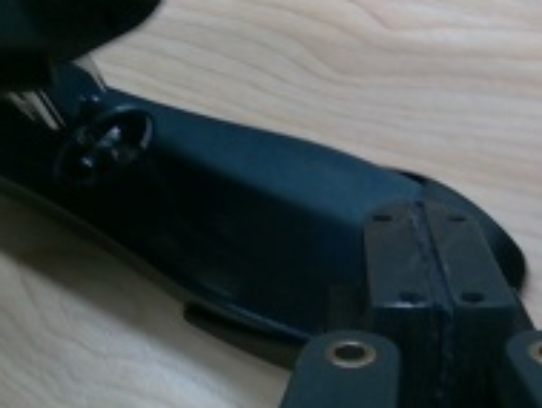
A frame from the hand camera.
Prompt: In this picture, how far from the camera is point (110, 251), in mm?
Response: 159 millimetres.

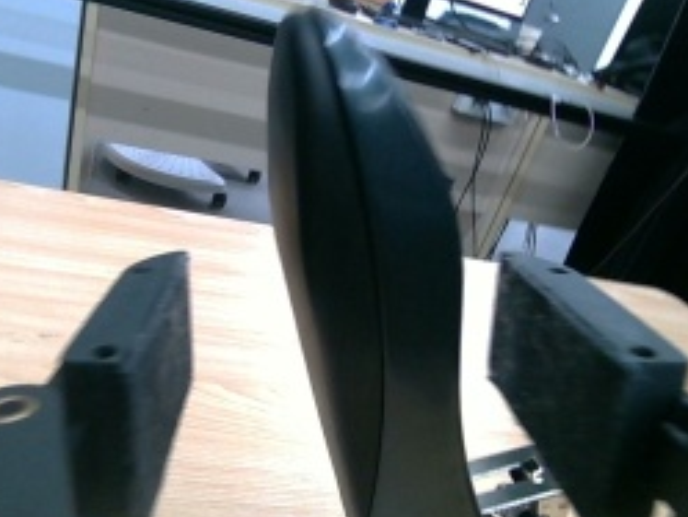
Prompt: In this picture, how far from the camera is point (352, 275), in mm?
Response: 65 millimetres.

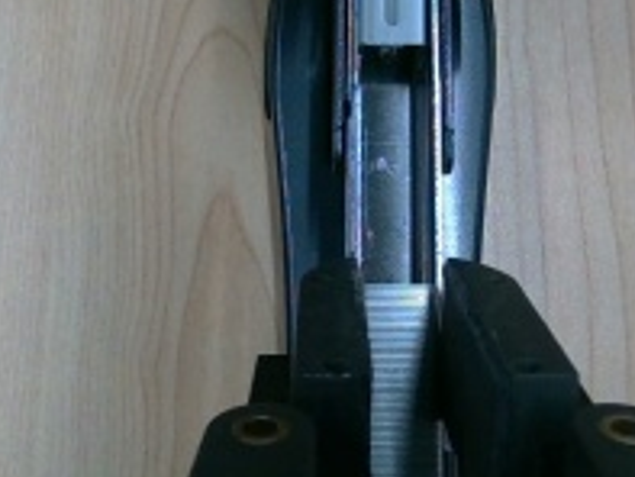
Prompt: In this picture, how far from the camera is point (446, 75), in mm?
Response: 135 millimetres.

